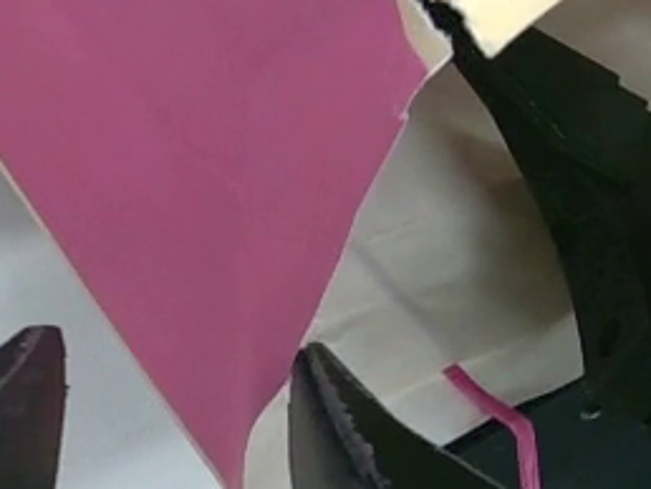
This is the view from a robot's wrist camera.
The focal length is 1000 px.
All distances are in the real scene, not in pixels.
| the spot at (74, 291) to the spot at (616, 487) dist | 11.9 in |
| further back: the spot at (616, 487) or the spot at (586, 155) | The spot at (616, 487) |
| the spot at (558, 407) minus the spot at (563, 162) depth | 10.7 in |
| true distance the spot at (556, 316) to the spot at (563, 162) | 1.8 in |
